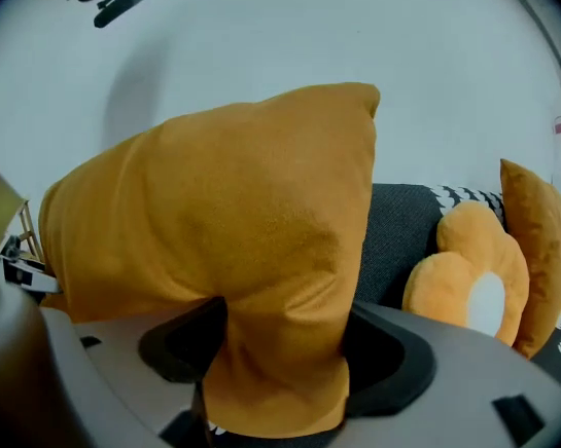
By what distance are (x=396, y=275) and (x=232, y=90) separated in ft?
1.212

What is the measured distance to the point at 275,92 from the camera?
0.660 feet

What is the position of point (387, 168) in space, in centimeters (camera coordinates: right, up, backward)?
(17.7, 9.4, -22.2)

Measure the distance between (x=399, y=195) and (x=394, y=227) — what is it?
0.168 ft

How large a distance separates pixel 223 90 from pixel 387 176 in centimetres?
30.3

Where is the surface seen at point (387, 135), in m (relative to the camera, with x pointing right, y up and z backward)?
(0.176, 0.147, -0.208)

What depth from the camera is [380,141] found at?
0.212 metres

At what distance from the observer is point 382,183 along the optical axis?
208mm

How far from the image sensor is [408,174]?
22.1 cm

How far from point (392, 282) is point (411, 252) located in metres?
0.049

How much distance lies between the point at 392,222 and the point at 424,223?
56 millimetres

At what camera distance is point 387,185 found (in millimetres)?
205

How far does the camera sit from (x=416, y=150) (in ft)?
0.682

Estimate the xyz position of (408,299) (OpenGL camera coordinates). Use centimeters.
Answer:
(13.4, -7.9, -12.7)

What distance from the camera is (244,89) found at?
200 mm

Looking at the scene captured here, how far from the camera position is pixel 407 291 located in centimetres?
13.4

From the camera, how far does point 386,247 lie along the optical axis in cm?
18.3
